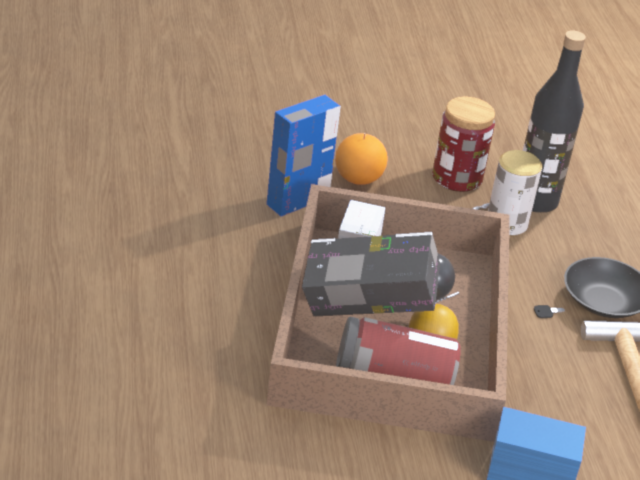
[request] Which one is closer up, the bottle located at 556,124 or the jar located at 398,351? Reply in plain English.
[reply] I'd say the jar.
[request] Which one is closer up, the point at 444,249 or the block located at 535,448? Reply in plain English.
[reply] I'd say the block located at 535,448.
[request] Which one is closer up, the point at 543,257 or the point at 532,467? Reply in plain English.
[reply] I'd say the point at 532,467.
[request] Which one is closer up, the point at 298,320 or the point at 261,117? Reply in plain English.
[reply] I'd say the point at 298,320.
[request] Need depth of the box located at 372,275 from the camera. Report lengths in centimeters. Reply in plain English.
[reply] Around 176 cm.
